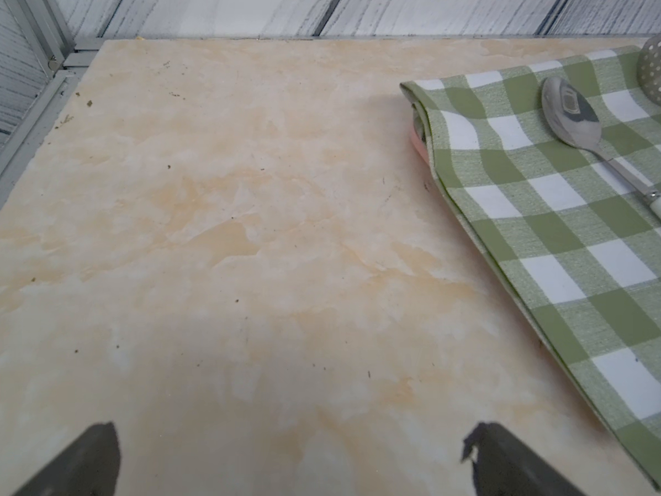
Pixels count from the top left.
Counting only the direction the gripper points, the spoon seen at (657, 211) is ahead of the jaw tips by 4.8 inches.
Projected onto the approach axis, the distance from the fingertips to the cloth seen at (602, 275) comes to 3.5 inches.
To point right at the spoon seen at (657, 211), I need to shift 8.1 inches to the right and 0.1 inches up.
